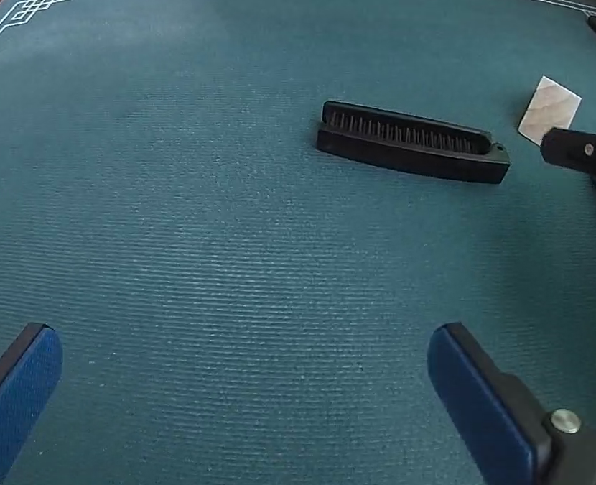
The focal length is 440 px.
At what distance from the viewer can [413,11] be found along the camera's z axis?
33.7cm

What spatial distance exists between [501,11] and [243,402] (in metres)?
0.416

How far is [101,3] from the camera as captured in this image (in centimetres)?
33.1

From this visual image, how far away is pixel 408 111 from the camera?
0.251 metres

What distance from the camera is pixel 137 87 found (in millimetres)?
253

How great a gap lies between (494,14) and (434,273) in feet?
1.027

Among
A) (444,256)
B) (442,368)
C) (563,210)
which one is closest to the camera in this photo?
(442,368)

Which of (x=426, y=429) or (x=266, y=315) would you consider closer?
(x=426, y=429)

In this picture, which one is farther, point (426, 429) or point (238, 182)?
point (238, 182)

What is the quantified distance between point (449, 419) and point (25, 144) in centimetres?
26.0

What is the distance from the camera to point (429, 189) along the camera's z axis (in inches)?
8.45

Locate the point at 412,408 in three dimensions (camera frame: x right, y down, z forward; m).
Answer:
(0.043, 0.061, 0.152)

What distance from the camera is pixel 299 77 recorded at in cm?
26.5

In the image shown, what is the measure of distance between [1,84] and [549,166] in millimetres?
377

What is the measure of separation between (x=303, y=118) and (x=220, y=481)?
0.188 m

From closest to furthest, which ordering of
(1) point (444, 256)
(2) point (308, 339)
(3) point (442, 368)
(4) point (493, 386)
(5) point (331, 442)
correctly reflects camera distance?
(4) point (493, 386), (3) point (442, 368), (5) point (331, 442), (2) point (308, 339), (1) point (444, 256)

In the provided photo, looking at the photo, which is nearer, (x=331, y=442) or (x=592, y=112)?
(x=331, y=442)

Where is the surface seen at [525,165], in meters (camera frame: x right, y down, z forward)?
(0.134, -0.041, 0.230)

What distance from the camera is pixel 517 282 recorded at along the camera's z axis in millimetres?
185

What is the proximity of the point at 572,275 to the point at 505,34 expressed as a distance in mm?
246

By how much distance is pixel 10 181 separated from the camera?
0.203 metres

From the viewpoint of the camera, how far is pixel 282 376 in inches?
6.17

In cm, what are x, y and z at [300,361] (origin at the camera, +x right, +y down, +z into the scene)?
(0.2, 4.4, 16.1)
